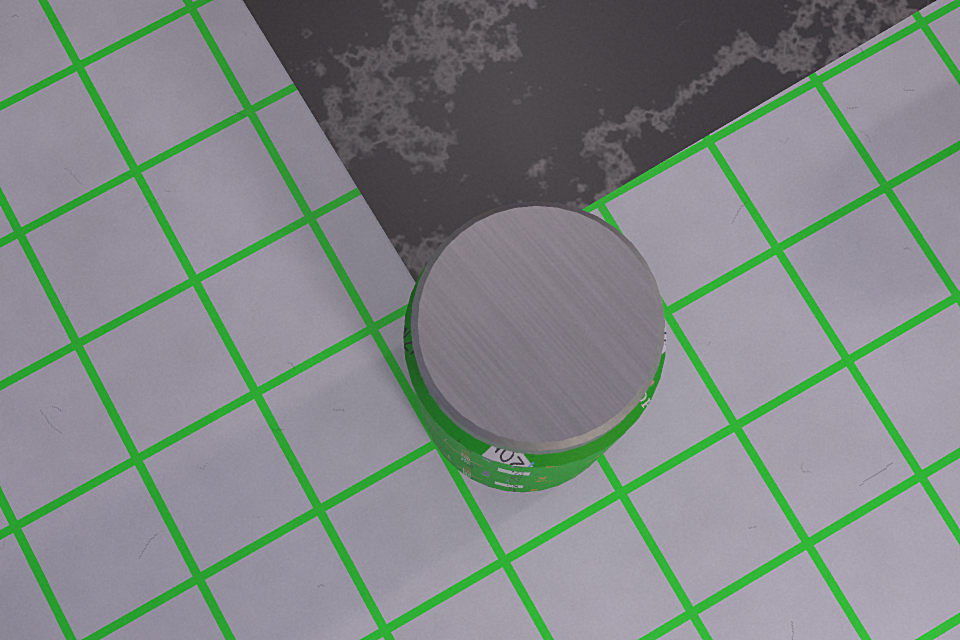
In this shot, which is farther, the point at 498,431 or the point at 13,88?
the point at 13,88

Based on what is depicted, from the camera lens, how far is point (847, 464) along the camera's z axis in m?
0.48

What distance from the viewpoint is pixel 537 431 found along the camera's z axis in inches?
13.62

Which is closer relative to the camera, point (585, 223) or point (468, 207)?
point (585, 223)

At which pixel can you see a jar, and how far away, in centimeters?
(533, 343), 35.1 centimeters

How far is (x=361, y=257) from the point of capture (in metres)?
0.50

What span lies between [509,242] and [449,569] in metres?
0.17

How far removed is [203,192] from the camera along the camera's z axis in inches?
19.79

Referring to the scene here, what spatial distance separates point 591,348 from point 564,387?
1.3cm

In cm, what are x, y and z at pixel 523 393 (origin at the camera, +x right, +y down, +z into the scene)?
(1.2, 2.0, 34.8)

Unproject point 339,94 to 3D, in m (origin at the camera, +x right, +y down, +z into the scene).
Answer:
(-0.056, -0.089, 0.510)

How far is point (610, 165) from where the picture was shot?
505mm

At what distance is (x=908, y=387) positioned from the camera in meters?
0.49

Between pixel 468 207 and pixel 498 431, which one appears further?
pixel 468 207

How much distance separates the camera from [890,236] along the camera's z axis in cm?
50.0

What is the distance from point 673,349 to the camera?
19.34 inches

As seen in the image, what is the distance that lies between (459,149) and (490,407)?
0.18 metres

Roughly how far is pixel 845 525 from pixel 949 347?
8.0 centimetres
